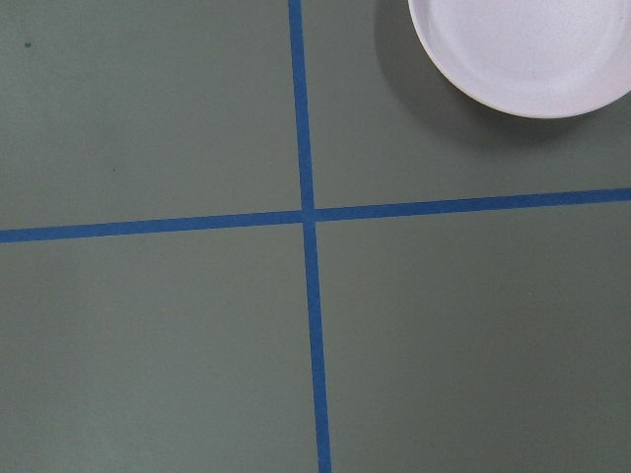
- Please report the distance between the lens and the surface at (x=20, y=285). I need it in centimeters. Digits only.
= 36.9
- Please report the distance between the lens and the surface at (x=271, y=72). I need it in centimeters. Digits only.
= 36.4
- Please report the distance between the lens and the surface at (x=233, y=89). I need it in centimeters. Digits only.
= 36.5
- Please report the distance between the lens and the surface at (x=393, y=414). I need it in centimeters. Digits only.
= 35.7
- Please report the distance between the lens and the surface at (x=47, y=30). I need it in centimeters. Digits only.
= 37.1
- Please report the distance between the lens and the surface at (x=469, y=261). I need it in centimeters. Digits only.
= 35.6
